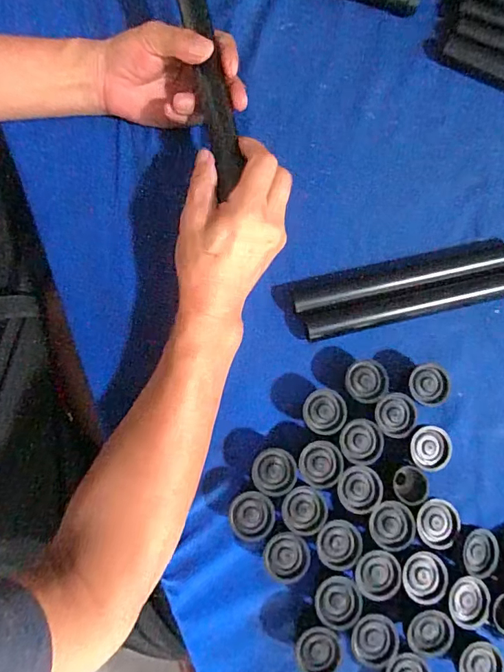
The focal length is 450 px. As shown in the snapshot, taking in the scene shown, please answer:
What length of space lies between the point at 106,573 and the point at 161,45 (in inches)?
15.09

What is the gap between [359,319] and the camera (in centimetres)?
39.0

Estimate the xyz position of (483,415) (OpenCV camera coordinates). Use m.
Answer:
(0.211, 0.071, 0.405)

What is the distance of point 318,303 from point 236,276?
0.090 metres

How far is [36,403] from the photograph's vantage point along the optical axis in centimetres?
47.8

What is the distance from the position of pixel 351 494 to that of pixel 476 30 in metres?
0.469

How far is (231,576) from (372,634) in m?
0.115

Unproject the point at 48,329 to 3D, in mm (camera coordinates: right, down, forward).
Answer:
(-213, -9, 479)

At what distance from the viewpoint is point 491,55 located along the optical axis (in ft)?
1.398

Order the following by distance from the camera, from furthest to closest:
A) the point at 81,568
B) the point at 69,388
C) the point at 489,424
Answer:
the point at 69,388
the point at 489,424
the point at 81,568

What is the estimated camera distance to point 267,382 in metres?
0.401

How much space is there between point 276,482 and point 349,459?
61 mm

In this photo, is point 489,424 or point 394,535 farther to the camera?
point 489,424

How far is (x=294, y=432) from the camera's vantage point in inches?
15.44

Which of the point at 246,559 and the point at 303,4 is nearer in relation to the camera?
the point at 246,559

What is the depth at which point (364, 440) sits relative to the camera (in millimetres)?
366

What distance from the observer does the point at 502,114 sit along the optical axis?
1.410ft

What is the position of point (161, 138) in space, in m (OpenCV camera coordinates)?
(-0.087, -0.190, 0.417)

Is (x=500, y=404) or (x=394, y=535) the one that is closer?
(x=394, y=535)

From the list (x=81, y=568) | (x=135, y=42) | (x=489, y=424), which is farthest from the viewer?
(x=489, y=424)

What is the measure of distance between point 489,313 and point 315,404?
192 mm

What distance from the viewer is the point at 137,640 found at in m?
0.470

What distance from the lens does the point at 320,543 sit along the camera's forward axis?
356 mm
